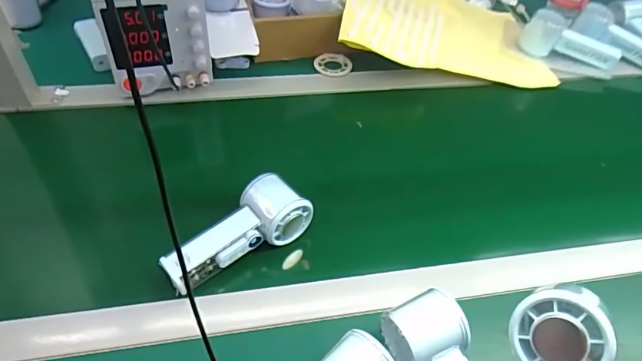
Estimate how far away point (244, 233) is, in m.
0.442
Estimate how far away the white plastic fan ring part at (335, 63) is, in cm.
71.9
